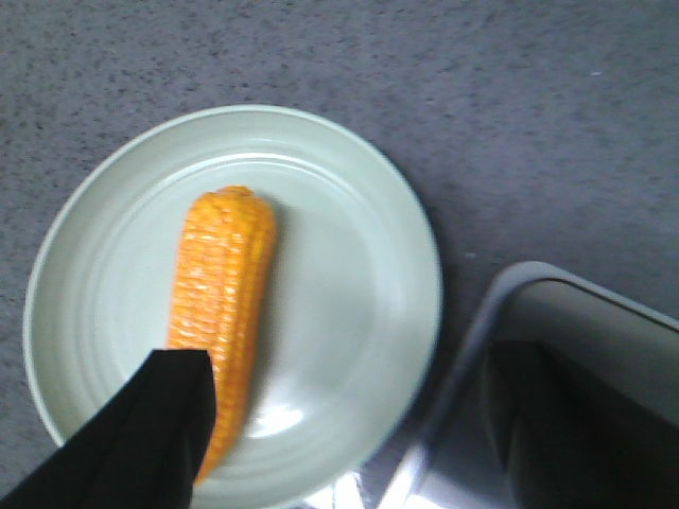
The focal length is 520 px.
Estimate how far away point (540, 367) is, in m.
0.098
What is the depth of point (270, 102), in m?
0.293
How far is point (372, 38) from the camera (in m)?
0.297
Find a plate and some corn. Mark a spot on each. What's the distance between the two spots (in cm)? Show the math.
Plate: at (352, 306), depth ≈ 25.9 cm
Corn: at (229, 227), depth ≈ 23.3 cm
Gap in the image plane ≈ 6.8 cm
Depth gap = 25.9 - 23.3 = 2.6 cm
Distance = √(gap in the image plane² + depth gap²) = √(6.8² + 2.6²) = 7.3 cm
